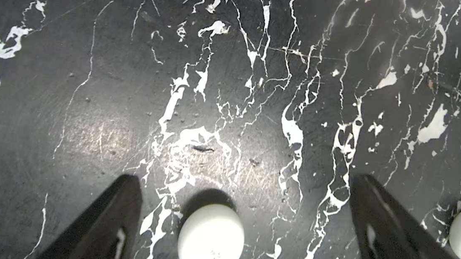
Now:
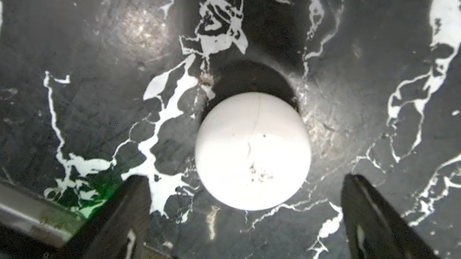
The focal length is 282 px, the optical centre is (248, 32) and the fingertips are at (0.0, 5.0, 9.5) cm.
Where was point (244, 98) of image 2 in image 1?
[200, 212]
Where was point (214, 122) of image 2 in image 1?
[186, 233]
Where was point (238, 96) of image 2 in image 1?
[196, 211]
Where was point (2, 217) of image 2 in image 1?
out of view
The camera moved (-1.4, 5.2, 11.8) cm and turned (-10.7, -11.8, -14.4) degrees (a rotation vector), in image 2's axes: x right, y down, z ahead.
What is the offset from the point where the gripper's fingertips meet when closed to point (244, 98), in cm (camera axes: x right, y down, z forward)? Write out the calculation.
In image 1: (200, 212)
Lens distortion: small, but non-square pixels can throw off triangulation
Depth by eye ≈ 11.6 cm
Right of the camera = (x − centre x) × depth ÷ focal length = (244 − 248) × 11.6 ÷ 282 = -0.2 cm
Down from the camera = (y − centre y) × depth ÷ focal length = (98 − 32) × 11.6 ÷ 282 = 2.7 cm
From the fingertips = (right, down, depth) − fingertips = (-0.2, 2.7, 11.6) − (0.0, 5.0, 9.5) = (-0.2, -2.3, 2.1) cm
Would the fingertips close on that exact spot? no
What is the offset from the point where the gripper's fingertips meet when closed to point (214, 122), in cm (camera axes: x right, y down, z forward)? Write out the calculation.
In image 1: (186, 233)
Lens distortion: small, but non-square pixels can throw off triangulation
Depth by eye ≈ 11.5 cm
Right of the camera ≈ -1.4 cm
Down from the camera ≈ 3.5 cm
From the fingertips = (right, down, depth) − fingertips = (-1.4, 3.5, 11.5) − (0.0, 5.0, 9.5) = (-1.4, -1.5, 2.0) cm
Would the fingertips close on that exact spot? no
